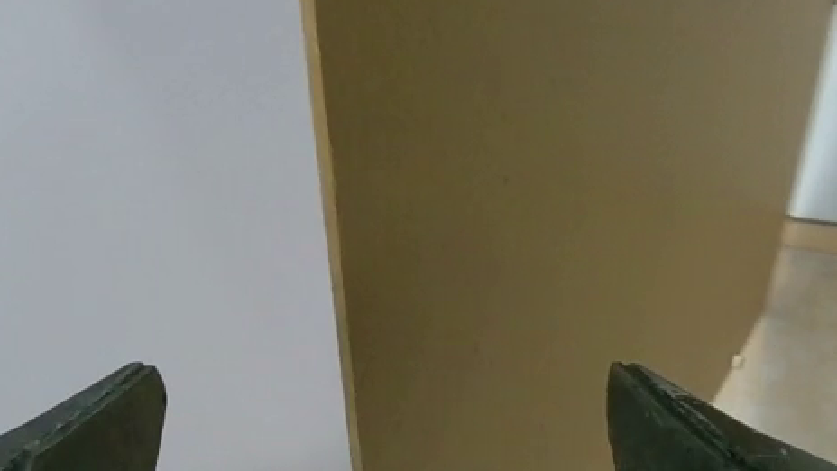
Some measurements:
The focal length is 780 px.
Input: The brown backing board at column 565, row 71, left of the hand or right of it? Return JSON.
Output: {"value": "right"}
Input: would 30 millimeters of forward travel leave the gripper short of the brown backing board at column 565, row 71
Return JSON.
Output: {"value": true}
